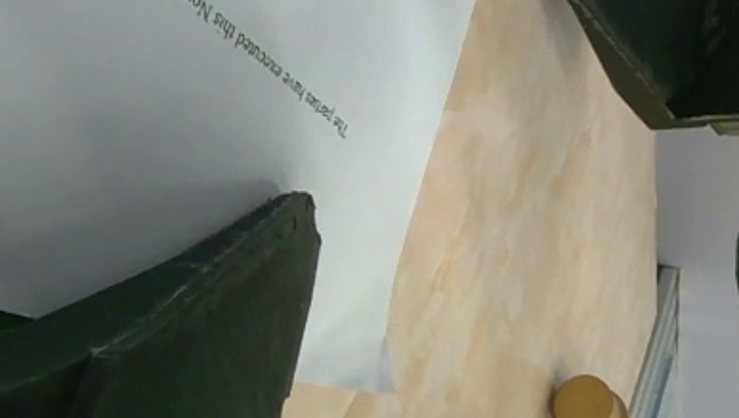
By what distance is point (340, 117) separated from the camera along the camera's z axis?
0.162 meters

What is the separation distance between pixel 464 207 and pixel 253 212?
0.311ft

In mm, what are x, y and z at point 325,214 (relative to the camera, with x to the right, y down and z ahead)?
(-8, 1, 164)

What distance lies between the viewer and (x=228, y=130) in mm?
135

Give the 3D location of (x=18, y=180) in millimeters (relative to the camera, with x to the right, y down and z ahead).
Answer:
(-40, -4, 105)

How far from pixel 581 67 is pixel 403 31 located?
145mm

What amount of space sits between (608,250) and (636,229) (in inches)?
2.41

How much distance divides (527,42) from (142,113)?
0.155m

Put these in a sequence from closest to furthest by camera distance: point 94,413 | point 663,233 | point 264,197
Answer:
1. point 94,413
2. point 264,197
3. point 663,233

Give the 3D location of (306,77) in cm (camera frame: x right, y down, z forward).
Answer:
(-1.1, -2.4, 14.9)

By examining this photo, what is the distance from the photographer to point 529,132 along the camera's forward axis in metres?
0.264

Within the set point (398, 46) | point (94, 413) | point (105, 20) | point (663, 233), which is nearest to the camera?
point (94, 413)

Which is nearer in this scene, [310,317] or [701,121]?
[310,317]

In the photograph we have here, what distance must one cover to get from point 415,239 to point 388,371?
0.031 m

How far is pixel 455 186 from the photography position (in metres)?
0.218

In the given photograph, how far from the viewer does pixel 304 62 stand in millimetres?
149

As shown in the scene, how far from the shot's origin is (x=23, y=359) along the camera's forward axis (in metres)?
0.085

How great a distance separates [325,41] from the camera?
0.153 m

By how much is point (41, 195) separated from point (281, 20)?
5.0cm

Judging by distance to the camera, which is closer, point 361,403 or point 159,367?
point 159,367

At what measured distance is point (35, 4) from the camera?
10.1 centimetres

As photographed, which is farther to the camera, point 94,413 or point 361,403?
point 361,403

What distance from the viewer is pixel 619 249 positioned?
1.371ft
